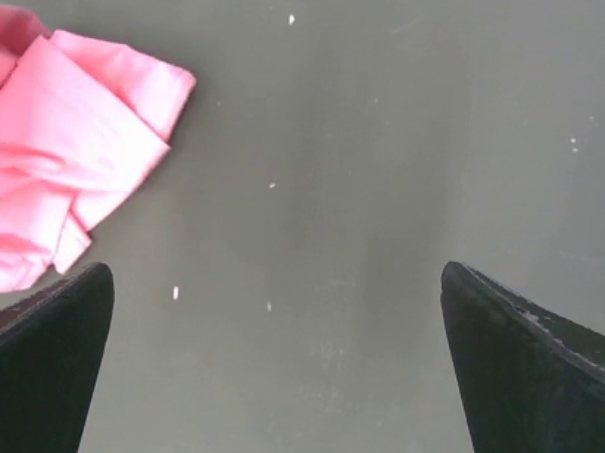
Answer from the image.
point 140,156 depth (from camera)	355 mm
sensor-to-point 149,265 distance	368 mm
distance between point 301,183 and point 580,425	271 mm
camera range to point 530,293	304 mm
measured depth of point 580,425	83 mm
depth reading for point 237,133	360 mm
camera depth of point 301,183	345 mm
